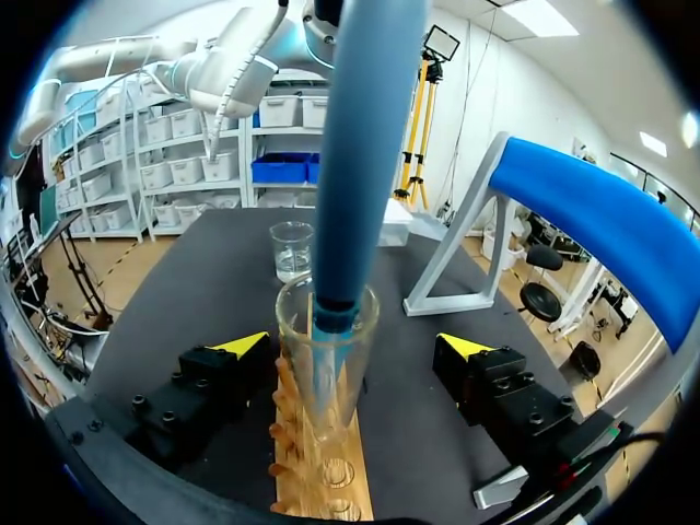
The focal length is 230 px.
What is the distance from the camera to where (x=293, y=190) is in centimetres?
199.5

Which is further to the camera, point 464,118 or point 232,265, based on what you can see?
point 464,118

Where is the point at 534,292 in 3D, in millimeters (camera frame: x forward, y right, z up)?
(1043, 1057, -217)

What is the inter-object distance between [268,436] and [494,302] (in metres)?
0.401

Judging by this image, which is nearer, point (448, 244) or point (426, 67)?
point (448, 244)

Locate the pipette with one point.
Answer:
[365,143]

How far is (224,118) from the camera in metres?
1.313

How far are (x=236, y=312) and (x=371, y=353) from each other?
0.194 meters

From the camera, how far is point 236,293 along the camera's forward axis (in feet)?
1.057

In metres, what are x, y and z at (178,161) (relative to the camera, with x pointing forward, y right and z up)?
(1.377, -1.452, 0.780)

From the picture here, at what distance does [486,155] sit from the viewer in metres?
0.218

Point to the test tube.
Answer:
[357, 372]

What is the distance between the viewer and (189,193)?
5.785 ft

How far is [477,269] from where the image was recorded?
44.7cm

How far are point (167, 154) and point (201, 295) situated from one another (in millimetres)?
2452

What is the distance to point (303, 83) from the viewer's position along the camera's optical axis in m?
1.459

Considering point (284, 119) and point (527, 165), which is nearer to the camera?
point (527, 165)

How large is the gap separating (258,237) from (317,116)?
127.2 cm

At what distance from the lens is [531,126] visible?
78.94 inches
